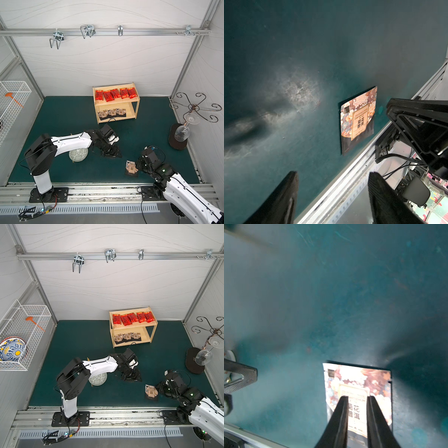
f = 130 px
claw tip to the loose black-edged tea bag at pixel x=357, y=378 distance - 1.3 inches
